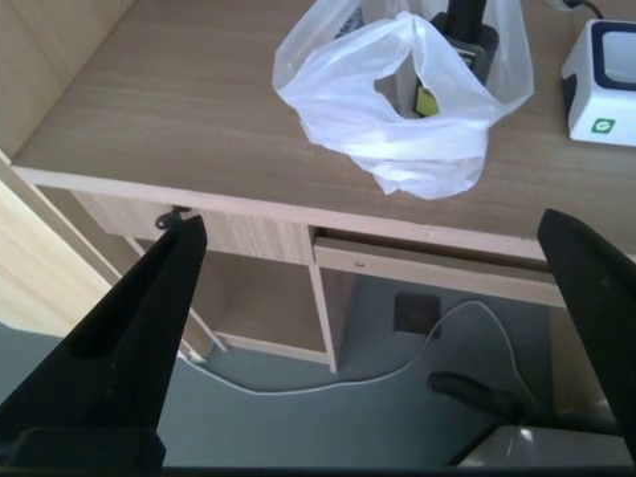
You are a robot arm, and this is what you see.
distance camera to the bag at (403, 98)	18.2 in
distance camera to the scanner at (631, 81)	15.7 in
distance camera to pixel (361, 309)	43.5 in
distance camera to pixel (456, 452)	35.9 in
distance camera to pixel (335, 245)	19.7 in
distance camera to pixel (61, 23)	19.9 in
